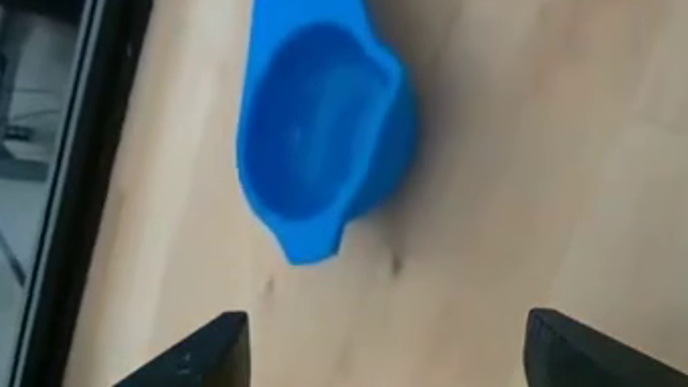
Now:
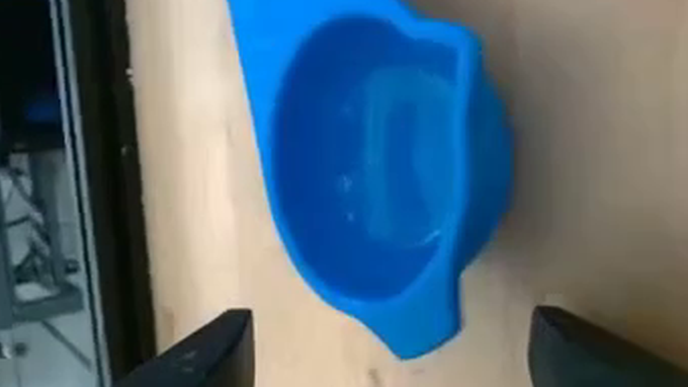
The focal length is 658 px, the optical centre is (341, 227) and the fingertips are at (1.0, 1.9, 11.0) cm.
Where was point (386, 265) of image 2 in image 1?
[303, 198]
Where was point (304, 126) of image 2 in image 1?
[280, 90]
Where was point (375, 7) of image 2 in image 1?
[353, 24]
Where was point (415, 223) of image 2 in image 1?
[333, 176]
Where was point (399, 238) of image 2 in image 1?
[318, 184]
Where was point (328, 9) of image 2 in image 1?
[322, 13]
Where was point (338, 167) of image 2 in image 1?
[294, 123]
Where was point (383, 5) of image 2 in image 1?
[359, 25]
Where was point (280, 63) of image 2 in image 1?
[277, 40]
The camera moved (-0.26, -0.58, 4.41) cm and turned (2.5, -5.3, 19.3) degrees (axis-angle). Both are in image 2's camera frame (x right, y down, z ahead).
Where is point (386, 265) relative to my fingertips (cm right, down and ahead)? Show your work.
Match in image 1: (303, 198)
Lens distortion: small
Without the rotation = (303, 198) rotated by (-2.5, 5.3, -19.3) degrees = (360, 230)
Parallax in y = 230 − 265 = -35 px
Pixels from centre = 230 − 227 = 3 px
Depth = (focal length × move down − pixels from centre × move ahead) / parallax = (658 × (-0.58) − 3 × 4.41) / (-35) = (-381.64 − 13.23) / (-35) = -394.87 / (-35) = 11.3 cm
Right of the camera = (x − centre x) × depth / focal length = (386 − 341) × 11.3 / 658 = 0.8 cm
Down from the camera = (y − centre y) × depth / focal length = (265 − 227) × 11.3 / 658 = 0.7 cm
Offset = (right, down, depth) − fingertips = (0.8, 0.7, 11.3) − (1.0, 1.9, 11.0) = (-0.2, -1.2, 0.3) cm
Would the fingertips close on that exact spot? maybe
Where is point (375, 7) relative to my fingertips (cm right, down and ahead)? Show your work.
Match in image 1: (353, 24)
Lens distortion: small
Without the rotation = (353, 24) rotated by (-2.5, 5.3, -19.3) degrees = (350, 52)
Parallax in y = 52 − 7 = 45 px
Pixels from centre = 52 − 227 = -175 px
Depth = (focal length × move down − pixels from centre × move ahead) / parallax = (658 × (-0.58) − (-175) × 4.41) / 45 = (-381.64 − (-771.75)) / 45 = 390.11 / 45 = 8.7 cm
Right of the camera = (x − centre x) × depth / focal length = (375 − 341) × 8.7 / 658 = 0.4 cm
Down from the camera = (y − centre y) × depth / focal length = (7 − 227) × 8.7 / 658 = -2.9 cm
Offset = (right, down, depth) − fingertips = (0.4, -2.9, 8.7) − (1.0, 1.9, 11.0) = (-0.6, -4.8, -2.3) cm
Would the fingertips close on that exact spot? no
